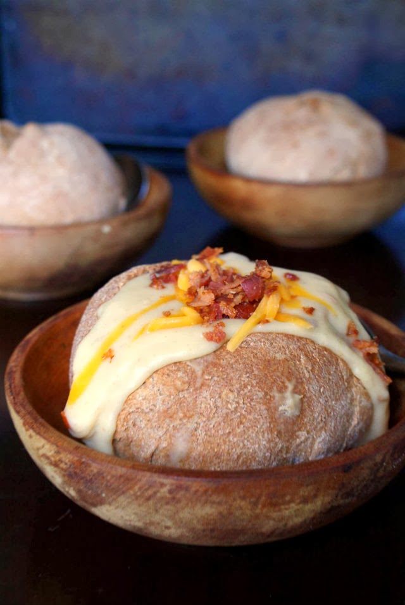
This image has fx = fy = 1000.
### Work out how far the baked bread roll near (223, 367) is from the camera's viewpoint. No need to be exact. Say it as you would aloud.
Thirty-eight centimetres.

### In this picture, how far from the camera is the round bread loaf near (238, 404)? No need to be exact. Say it as you would aloud.
Thirty-seven centimetres.

### Give an estimate of the overall length of the baked bread roll near (223, 367). No need to be exact. Say it as you would aloud.
Twelve centimetres.

### Roughly how long would you say the round bread loaf near (238, 404) is? No need to be exact. Say it as you would aloud.
Eleven centimetres.

